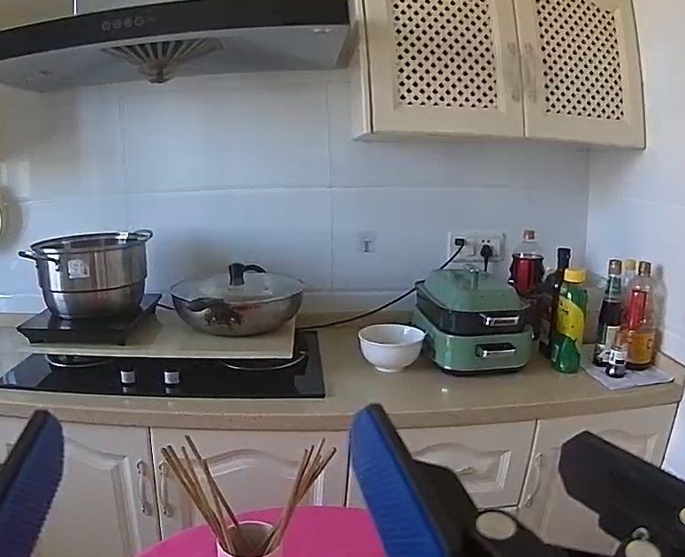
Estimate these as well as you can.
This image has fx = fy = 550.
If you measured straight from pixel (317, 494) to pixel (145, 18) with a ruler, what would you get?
100.2 cm
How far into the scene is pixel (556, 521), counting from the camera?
112.4 cm
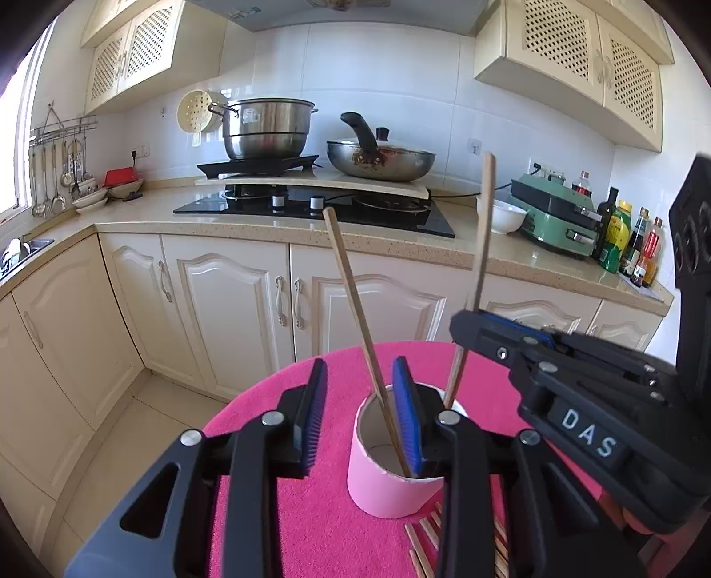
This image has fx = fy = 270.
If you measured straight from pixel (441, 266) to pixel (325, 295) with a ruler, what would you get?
25.8 cm
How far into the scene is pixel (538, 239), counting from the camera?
62.3 cm
